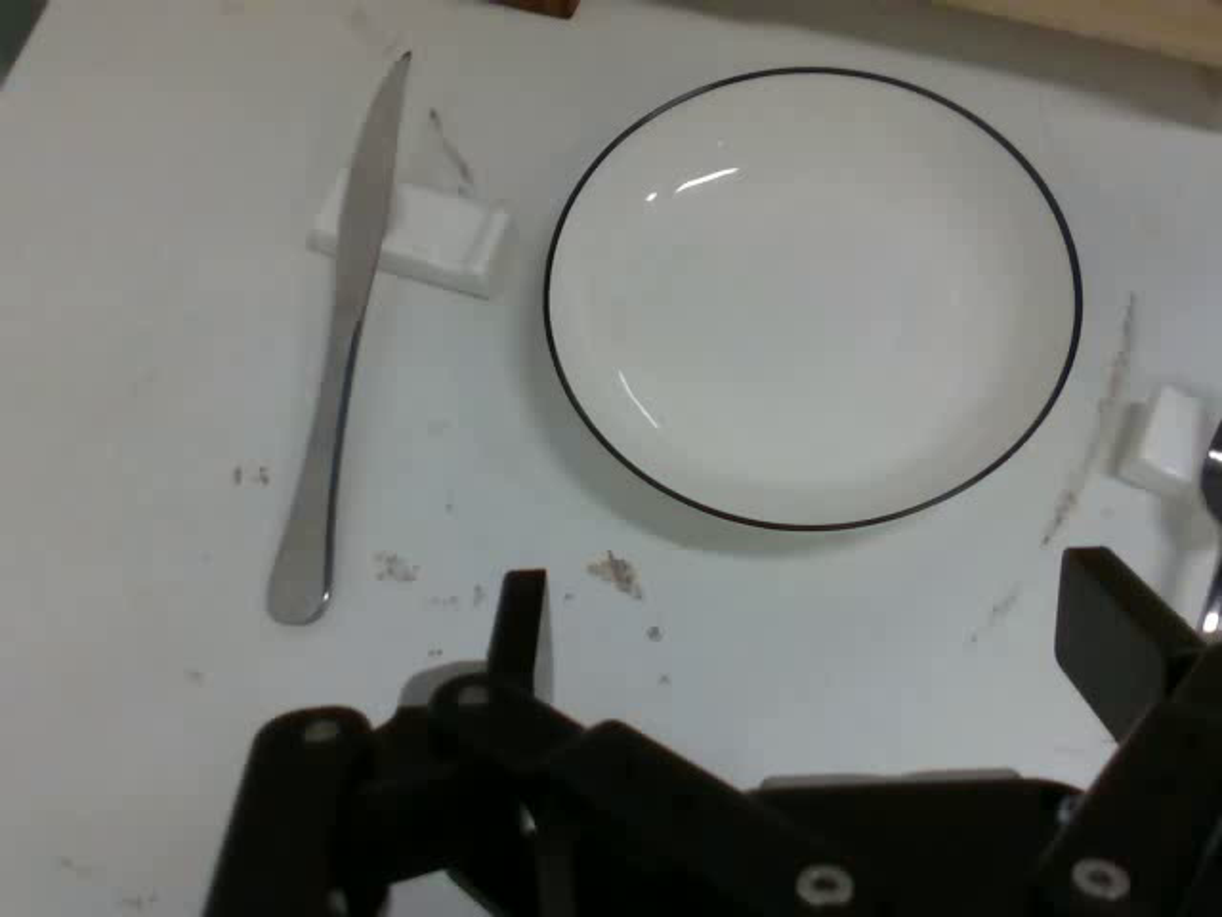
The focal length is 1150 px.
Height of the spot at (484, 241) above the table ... 1.6 cm.
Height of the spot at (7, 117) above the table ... 0.0 cm.
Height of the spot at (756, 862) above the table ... 27.9 cm.
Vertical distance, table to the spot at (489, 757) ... 25.7 cm.
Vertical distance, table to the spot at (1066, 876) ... 28.0 cm.
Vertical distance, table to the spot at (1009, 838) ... 26.8 cm.
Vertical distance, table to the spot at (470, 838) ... 24.5 cm.
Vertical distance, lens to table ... 38.0 cm.
